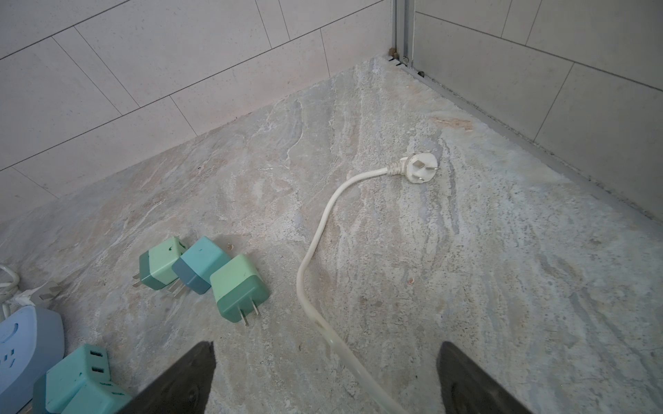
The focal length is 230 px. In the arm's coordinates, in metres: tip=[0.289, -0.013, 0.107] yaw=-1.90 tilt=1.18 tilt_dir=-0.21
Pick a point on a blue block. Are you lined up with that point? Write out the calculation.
Blue block: at (203, 259)
Where the gripper would land if lowered straight down: (355, 389)
Error right in the image: about -0.141 m
Error up in the image: about 0.108 m
Image right, in the arm's axes = (cos(yaw), sin(yaw)) = (cos(-1.90), sin(-1.90)) = (-0.323, -0.946)
Image up, in the arm's axes = (-sin(yaw), cos(yaw)) = (0.946, -0.323)
Move = error right * image right + error up * image up = -0.141 * (-0.323, -0.946) + 0.108 * (0.946, -0.323) = (0.148, 0.099) m
New position = tip + move = (0.289, -0.013) + (0.148, 0.099) = (0.437, 0.086) m
Length of the move = sqrt(0.148^2 + 0.099^2) = 0.178 m
Lined up (within 0.02 m)? 0.178 >= 0.02, so no
